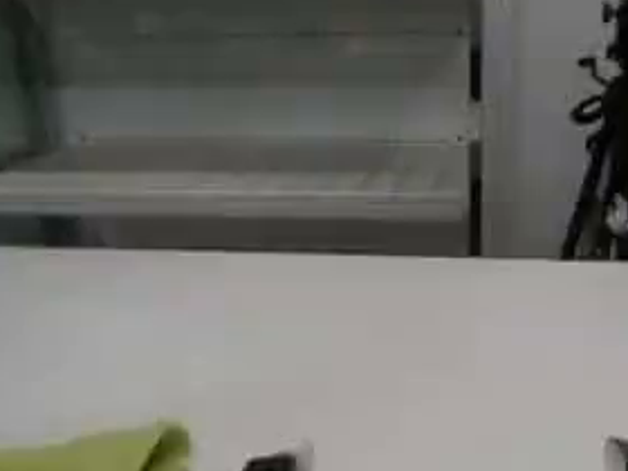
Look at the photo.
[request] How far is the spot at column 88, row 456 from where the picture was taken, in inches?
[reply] 16.3 in
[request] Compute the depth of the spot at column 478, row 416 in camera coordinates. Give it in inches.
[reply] 16.4 in
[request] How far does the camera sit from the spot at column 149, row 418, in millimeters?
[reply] 452 mm
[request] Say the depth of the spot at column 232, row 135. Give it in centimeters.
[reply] 158.5 cm
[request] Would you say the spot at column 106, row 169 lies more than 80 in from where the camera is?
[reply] no
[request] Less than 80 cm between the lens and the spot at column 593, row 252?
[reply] no
